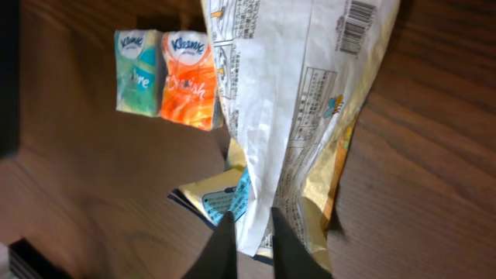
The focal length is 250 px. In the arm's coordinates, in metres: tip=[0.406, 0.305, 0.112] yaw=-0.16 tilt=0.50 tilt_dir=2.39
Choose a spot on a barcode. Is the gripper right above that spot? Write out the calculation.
Barcode: pixel (360, 12)
Spot straight below the gripper: (295, 175)
Gap right in the image: about 0.034 m
Gap up in the image: about 0.093 m
Image right, in the arm's axes = (cos(yaw), sin(yaw)) = (cos(-0.16), sin(-0.16)) = (0.987, -0.159)
Image up, in the arm's axes = (-sin(yaw), cos(yaw)) = (0.159, 0.987)
Move = gap right * image right + gap up * image up = 0.034 * (0.987, -0.159) + 0.093 * (0.159, 0.987) = (0.048, 0.086) m
New position = tip + move = (0.406, 0.305) + (0.048, 0.086) = (0.454, 0.391) m
Distance to move = sqrt(0.048^2 + 0.086^2) = 0.098 m
Lined up (within 0.02 m)? 0.098 >= 0.02, so no
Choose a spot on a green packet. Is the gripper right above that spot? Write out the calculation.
Green packet: pixel (140, 63)
Spot straight below the gripper: (295, 175)
Gap right in the image: about -0.135 m
Gap up in the image: about 0.078 m
Image right, in the arm's axes = (cos(yaw), sin(yaw)) = (cos(-0.16), sin(-0.16)) = (0.987, -0.159)
Image up, in the arm's axes = (-sin(yaw), cos(yaw)) = (0.159, 0.987)
Move = gap right * image right + gap up * image up = -0.135 * (0.987, -0.159) + 0.078 * (0.159, 0.987) = (-0.121, 0.098) m
New position = tip + move = (0.406, 0.305) + (-0.121, 0.098) = (0.285, 0.403) m
Distance to move = sqrt((-0.121)^2 + 0.098^2) = 0.156 m
Lined up (within 0.02 m)? 0.156 >= 0.02, so no
